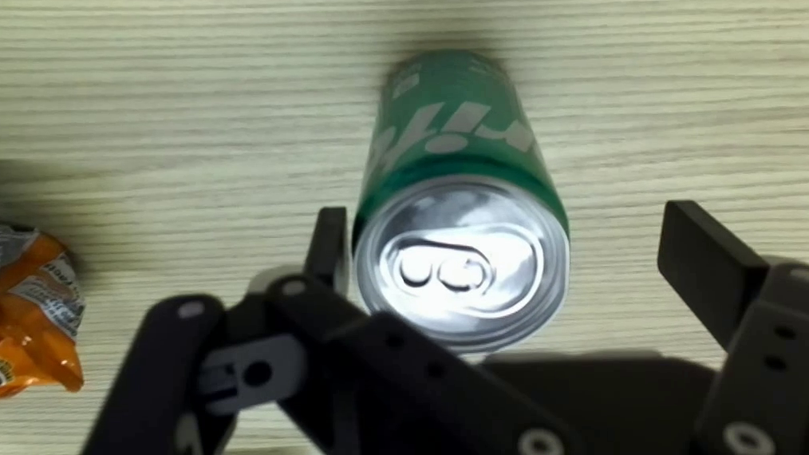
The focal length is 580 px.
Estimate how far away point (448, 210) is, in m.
0.140
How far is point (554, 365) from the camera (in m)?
0.091
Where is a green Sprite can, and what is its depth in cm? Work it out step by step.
Pixel: (463, 252)
Edge pixels: (358, 207), (557, 195)
Size in the image = sqrt((557 - 358)^2 + (207 - 195)^2) = 199 px
True size ≈ 5.0 cm
Distance = focal length * true size / size in the image = 580 * 5.0 / 199 = 14.6 cm
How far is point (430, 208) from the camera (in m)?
0.141
